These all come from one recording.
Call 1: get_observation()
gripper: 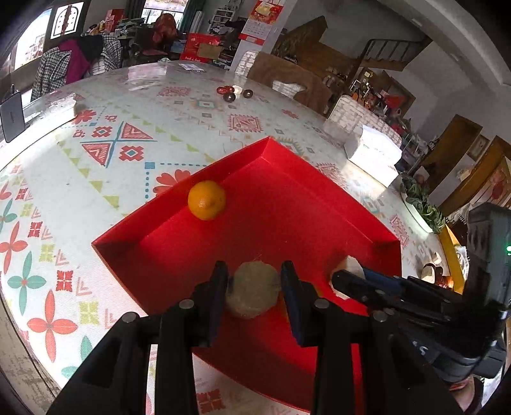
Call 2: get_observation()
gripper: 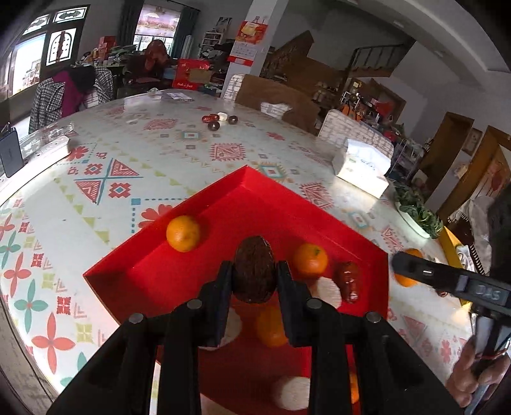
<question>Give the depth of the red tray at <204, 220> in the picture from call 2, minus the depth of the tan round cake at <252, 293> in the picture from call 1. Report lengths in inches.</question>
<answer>4.1in.</answer>
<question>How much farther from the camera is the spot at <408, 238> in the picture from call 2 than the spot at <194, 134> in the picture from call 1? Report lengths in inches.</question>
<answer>3.9in.</answer>
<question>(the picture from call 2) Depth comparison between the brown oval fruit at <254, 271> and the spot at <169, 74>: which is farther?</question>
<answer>The spot at <169, 74>.</answer>
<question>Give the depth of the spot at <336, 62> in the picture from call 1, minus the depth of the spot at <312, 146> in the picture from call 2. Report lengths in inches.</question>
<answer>84.0in.</answer>
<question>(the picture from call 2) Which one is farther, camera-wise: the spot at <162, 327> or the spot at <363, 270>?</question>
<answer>The spot at <363, 270>.</answer>
